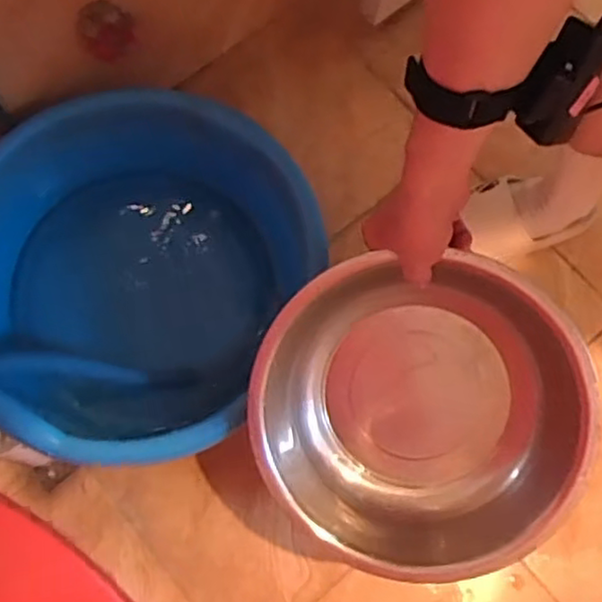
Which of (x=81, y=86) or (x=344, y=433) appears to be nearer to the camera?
(x=344, y=433)

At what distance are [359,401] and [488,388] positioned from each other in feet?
0.398

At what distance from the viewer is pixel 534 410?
0.628 meters

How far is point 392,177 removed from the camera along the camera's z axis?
3.027 feet

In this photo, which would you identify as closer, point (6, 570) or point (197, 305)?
point (6, 570)

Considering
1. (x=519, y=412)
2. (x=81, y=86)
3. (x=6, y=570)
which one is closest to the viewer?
(x=519, y=412)

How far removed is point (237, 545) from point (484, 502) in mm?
291

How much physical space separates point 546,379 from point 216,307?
15.81 inches

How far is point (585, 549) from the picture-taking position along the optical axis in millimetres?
778

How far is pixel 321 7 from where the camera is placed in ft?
3.476

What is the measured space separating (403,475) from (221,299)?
1.073 feet

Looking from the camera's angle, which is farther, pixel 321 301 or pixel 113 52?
pixel 113 52

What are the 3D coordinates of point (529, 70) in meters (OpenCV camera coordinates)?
(0.131, -0.132, 0.392)

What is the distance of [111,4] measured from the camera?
73.6 cm

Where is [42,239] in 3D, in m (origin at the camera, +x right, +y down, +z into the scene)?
(-0.324, -0.076, 0.839)

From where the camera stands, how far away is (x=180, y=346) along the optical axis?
2.717 feet

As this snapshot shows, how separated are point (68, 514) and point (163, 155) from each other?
1.427 feet

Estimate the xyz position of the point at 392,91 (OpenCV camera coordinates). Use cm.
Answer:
(12.8, -29.5, 95.6)

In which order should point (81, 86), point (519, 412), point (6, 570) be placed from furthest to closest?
point (81, 86), point (6, 570), point (519, 412)

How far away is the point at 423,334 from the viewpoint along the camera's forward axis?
0.645 meters

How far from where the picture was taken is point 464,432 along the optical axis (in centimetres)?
64.4

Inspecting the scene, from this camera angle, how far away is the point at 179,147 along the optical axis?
2.724 ft

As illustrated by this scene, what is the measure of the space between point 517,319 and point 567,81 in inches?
10.70
